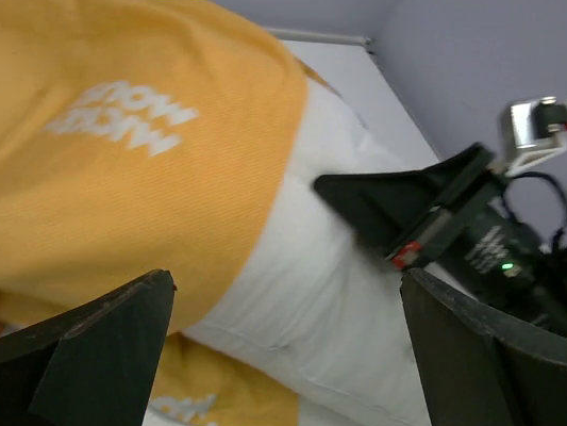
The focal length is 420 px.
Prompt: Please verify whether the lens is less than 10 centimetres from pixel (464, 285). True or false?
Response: False.

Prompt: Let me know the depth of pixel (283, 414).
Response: 38.1 centimetres.

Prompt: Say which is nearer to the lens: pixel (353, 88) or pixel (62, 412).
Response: Pixel (62, 412).

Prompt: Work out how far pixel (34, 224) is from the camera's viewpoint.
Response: 23.4 centimetres.

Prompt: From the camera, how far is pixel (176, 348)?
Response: 35.7 centimetres.

